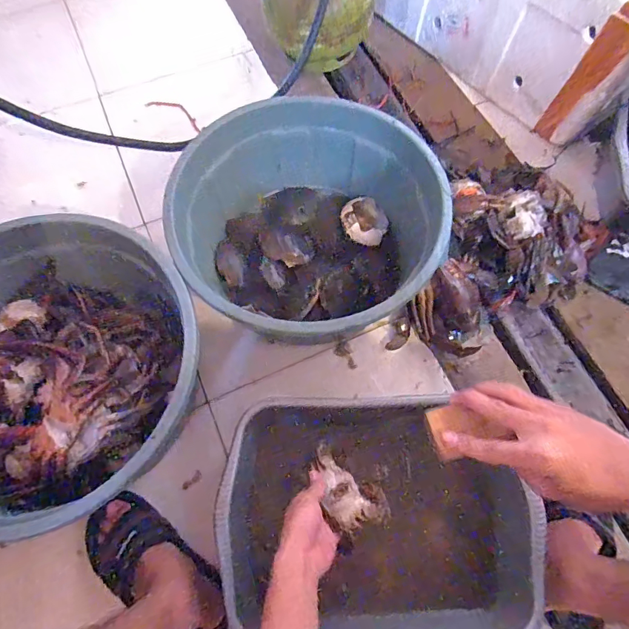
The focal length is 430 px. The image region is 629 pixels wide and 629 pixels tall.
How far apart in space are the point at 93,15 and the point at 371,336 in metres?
1.09

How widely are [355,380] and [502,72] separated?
28.83 inches

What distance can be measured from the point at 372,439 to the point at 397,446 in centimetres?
3.5

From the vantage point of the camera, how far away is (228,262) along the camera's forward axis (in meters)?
0.79

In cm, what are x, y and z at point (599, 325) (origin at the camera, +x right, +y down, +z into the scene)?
(51.4, 1.9, 77.1)

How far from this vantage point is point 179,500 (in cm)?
64.9

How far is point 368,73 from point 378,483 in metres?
0.91

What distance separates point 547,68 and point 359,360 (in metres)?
0.68

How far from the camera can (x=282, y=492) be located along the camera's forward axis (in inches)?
22.42

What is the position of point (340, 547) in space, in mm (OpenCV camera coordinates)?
(32, 292, 534)

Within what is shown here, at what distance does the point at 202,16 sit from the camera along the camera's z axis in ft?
3.56

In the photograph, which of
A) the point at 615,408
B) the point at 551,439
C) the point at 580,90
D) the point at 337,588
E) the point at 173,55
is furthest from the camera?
the point at 173,55

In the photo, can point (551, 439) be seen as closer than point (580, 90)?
Yes

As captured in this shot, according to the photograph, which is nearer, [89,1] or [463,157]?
[463,157]

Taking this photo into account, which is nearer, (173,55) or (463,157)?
(463,157)

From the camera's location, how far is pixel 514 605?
20.16 inches

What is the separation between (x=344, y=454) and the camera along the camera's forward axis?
584 millimetres

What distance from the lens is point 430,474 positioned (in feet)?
1.89

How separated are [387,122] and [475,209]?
8.98 inches

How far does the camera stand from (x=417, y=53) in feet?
3.34

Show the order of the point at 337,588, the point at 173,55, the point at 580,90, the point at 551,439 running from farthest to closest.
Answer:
the point at 173,55 → the point at 580,90 → the point at 337,588 → the point at 551,439

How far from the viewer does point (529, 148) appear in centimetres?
96.0

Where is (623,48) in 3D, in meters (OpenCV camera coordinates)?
(0.518, -0.446, 0.714)
